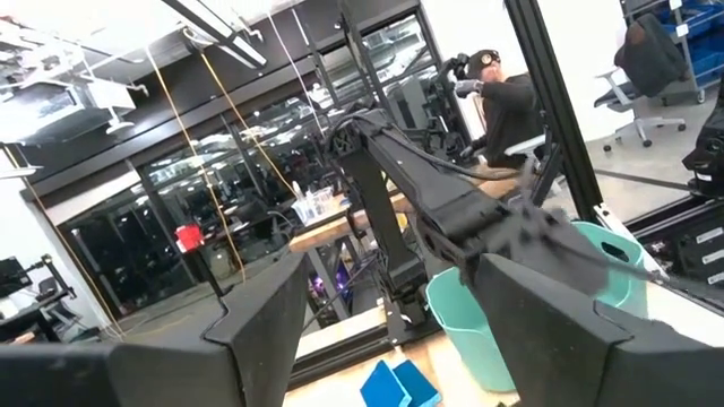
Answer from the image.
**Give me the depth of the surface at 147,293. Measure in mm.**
About 4654 mm.

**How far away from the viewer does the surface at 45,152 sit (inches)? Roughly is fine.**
Looks like 172 in.

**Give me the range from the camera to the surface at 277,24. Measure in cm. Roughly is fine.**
About 407 cm from the camera.

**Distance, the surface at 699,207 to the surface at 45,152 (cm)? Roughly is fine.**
I'd say 582 cm.

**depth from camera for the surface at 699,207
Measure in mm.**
That's 649 mm.

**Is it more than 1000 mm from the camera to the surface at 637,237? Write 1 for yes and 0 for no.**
0

